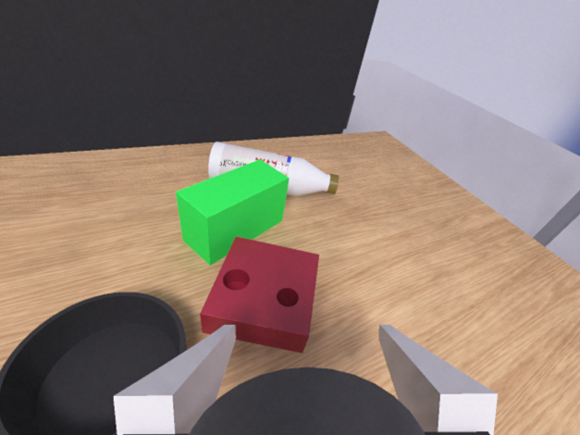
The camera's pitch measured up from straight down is 49 degrees.
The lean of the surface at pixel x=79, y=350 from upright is 89 degrees.
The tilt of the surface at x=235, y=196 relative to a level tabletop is 1 degree.
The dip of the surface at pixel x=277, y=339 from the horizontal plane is 90 degrees.
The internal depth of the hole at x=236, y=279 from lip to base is 0.02 m.
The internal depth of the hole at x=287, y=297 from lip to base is 0.02 m.
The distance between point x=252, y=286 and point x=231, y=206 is 0.08 m.
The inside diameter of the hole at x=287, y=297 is 0.02 m.
